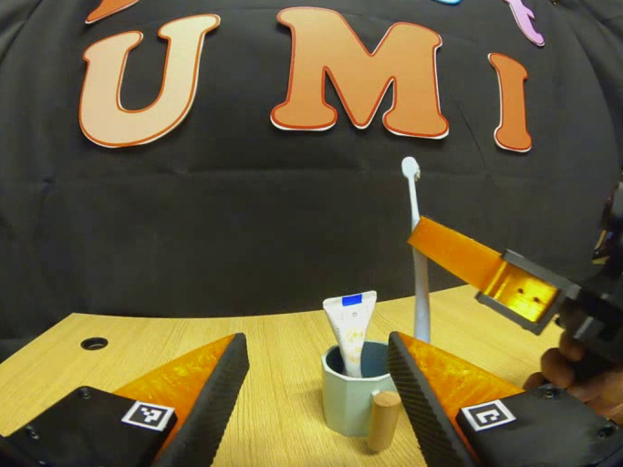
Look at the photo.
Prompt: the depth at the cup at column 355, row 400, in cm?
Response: approximately 22.5 centimetres

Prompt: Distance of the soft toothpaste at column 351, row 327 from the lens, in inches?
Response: approximately 9.6 inches

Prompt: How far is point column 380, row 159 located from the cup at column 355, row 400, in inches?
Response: approximately 19.1 inches

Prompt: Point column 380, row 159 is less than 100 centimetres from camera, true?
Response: yes

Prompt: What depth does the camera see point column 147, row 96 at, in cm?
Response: approximately 43.8 centimetres

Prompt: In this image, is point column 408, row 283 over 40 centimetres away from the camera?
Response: yes

